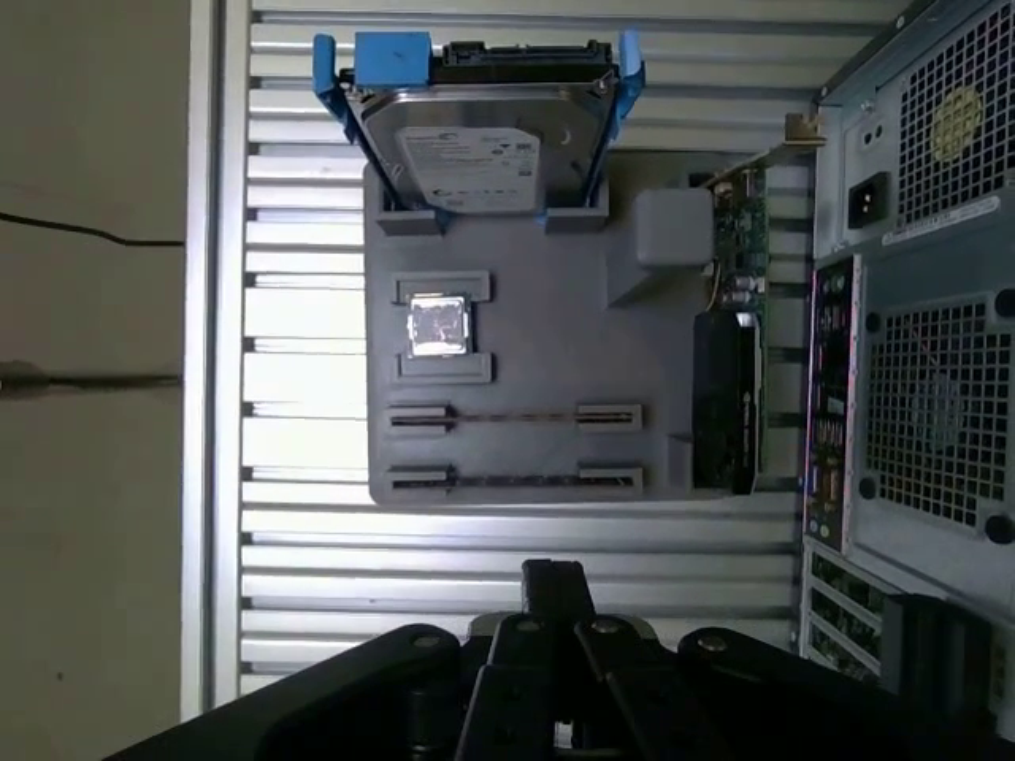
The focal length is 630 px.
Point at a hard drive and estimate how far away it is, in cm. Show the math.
Location: (473, 127)
Opposite edges: (341, 122), (619, 122)
Apparent span = 619 − 341 = 278 px
Physical span ≈ 10.9 cm
Distance from the camera = focal length × physical span / apparent span = 630 × 10.9 / 278 = 24.7 cm
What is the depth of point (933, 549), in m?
0.258
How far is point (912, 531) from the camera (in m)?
0.272
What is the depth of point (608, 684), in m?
0.092
